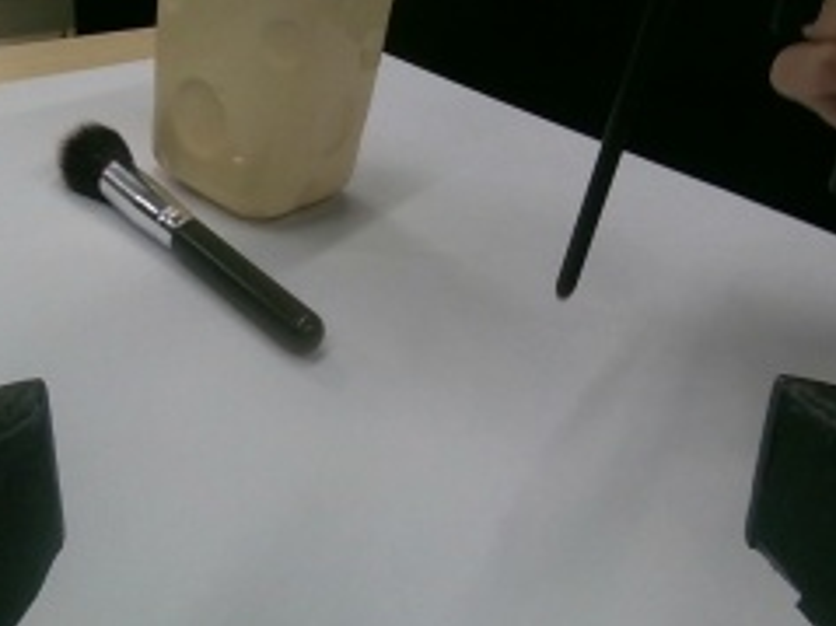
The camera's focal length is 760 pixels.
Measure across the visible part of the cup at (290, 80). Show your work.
True size ≈ 9.6 cm
Endpoints: (155, 80), (372, 80)
Size in pixels = 372 - 155 = 217 px
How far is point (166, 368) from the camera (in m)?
0.262
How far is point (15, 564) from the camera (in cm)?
8.2
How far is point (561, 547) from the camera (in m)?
0.235
